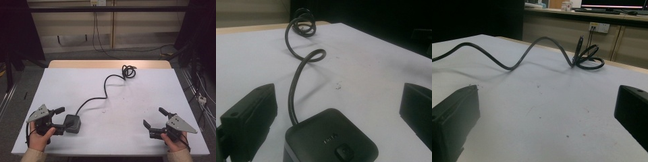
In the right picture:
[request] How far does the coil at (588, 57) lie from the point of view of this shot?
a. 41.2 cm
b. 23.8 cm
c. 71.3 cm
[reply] a
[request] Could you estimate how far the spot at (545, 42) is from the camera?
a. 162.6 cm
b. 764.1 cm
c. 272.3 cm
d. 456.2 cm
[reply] a
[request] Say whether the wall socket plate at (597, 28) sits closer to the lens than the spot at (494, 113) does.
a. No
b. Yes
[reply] a
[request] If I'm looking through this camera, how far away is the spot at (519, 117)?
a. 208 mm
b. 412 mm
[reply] a
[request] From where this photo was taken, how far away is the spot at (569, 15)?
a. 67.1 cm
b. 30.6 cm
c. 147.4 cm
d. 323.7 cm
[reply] c
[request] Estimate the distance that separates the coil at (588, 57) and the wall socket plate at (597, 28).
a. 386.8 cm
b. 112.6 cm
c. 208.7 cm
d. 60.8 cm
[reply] b
